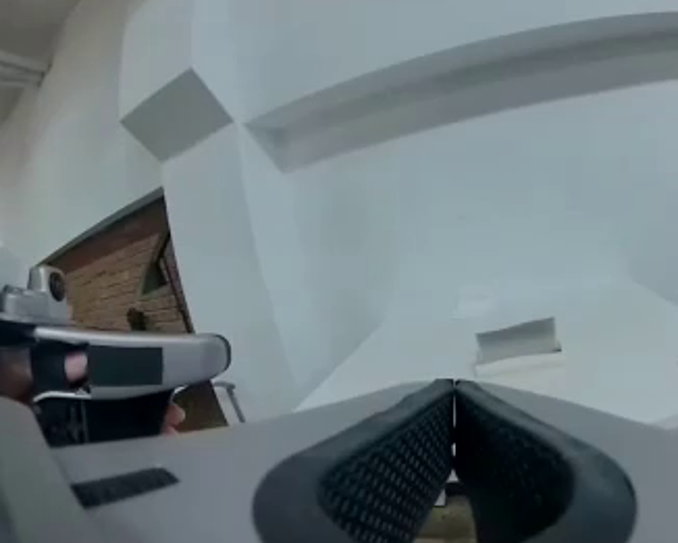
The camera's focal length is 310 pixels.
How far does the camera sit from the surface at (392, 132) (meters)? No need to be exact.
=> Approx. 0.89 meters
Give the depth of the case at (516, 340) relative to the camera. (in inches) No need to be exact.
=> Approx. 21 inches
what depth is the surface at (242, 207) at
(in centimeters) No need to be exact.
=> Approx. 96 centimeters
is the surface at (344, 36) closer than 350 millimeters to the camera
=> Nope
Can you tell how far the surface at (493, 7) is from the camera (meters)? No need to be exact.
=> Approx. 0.54 meters
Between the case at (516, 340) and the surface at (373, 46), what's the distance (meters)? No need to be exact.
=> Approx. 0.80 meters
